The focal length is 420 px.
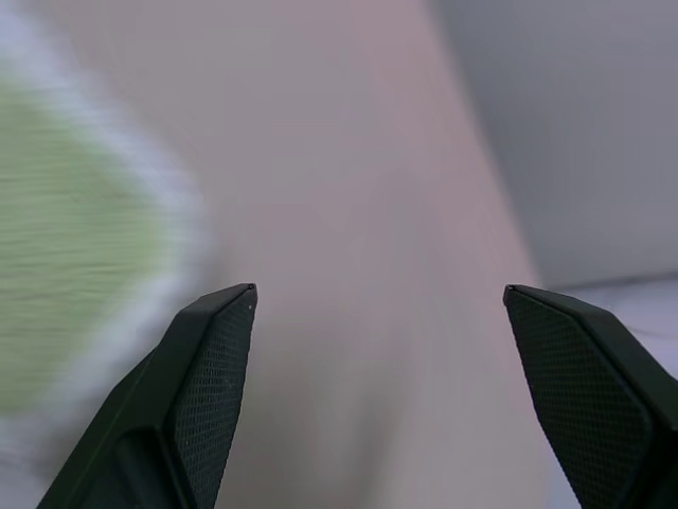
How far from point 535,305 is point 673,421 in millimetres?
35

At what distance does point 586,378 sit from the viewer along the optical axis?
0.07 metres

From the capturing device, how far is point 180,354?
0.219 feet

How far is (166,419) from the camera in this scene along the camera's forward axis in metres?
0.06

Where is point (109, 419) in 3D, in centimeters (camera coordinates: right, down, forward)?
(-3.1, 2.3, 5.8)

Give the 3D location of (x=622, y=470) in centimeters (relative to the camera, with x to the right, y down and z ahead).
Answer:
(4.4, 3.3, 6.2)

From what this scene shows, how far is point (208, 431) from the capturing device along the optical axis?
70 millimetres

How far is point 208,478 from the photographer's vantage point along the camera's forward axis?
0.229 ft

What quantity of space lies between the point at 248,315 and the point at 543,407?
0.220 ft

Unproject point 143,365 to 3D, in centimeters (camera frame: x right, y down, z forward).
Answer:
(-3.1, 1.8, 6.7)

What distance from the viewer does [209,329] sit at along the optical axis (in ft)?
0.24

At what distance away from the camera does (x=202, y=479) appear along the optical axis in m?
0.07

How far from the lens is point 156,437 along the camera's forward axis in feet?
0.19

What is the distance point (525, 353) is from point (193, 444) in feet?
0.24

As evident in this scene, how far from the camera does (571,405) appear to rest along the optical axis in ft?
0.25
